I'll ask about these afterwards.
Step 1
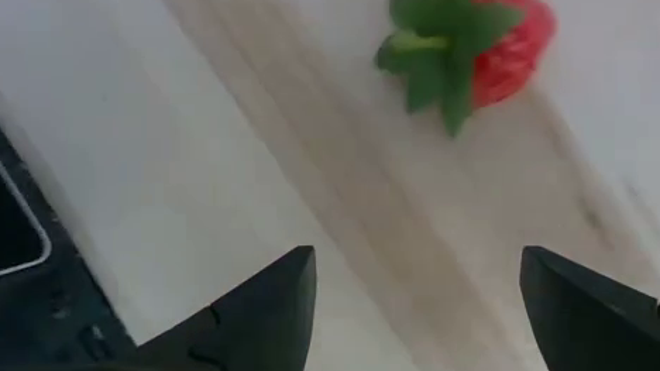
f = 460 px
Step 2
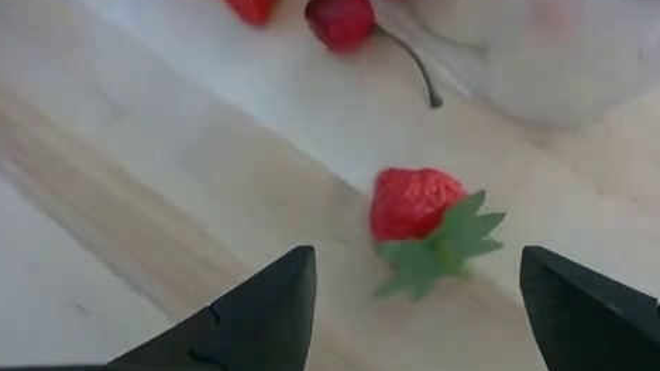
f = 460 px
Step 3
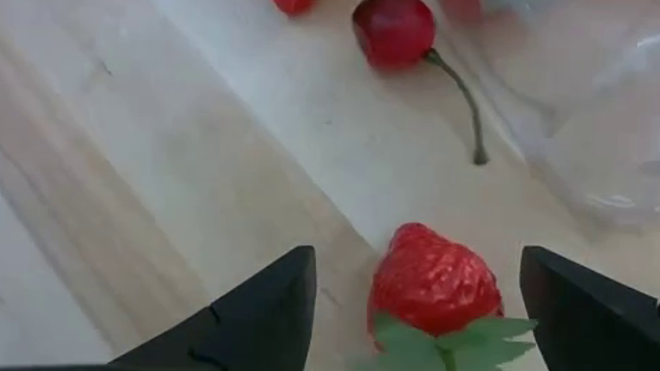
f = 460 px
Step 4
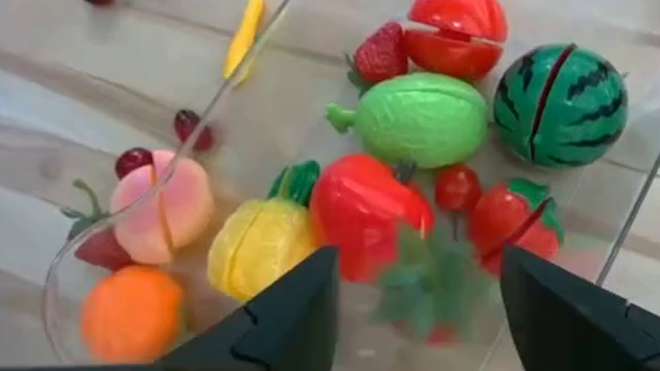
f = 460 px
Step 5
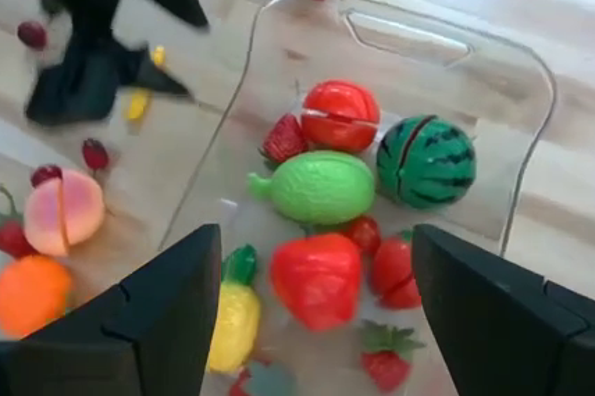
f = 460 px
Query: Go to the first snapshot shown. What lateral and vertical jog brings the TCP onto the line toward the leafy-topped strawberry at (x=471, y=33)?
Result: 0.4 inches to the right, then 2.0 inches up
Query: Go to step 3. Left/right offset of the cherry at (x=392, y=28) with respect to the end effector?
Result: 0.4 inches to the left
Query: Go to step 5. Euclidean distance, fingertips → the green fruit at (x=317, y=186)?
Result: approx. 6.9 inches
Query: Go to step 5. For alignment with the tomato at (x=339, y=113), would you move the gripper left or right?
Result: right
